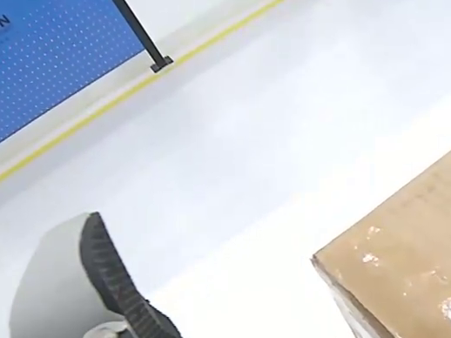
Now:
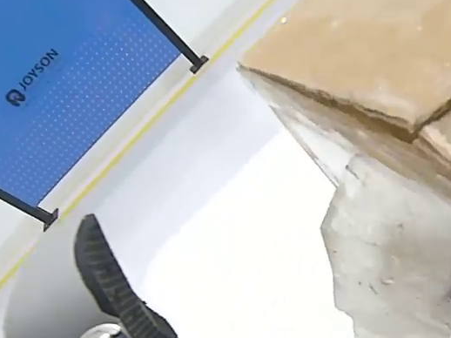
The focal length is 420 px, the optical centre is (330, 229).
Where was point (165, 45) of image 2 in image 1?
[129, 37]
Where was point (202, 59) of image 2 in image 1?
[166, 60]
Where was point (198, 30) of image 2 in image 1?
[168, 31]
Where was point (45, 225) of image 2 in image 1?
out of view
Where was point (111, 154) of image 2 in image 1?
[46, 137]
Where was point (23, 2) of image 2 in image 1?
out of view
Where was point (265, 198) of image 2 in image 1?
[214, 220]
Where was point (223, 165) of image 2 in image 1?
[173, 177]
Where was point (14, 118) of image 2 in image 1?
out of view
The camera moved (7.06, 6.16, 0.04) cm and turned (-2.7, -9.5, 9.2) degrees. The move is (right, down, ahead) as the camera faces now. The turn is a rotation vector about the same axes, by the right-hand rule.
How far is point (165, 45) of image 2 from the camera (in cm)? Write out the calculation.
Same point in image 1: (129, 37)
Lens distortion: too large to triangulate
Estimated depth ≈ 253.9 cm
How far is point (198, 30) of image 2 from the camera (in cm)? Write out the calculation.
Same point in image 1: (168, 31)
Lens distortion: too large to triangulate
Estimated depth ≈ 257.8 cm
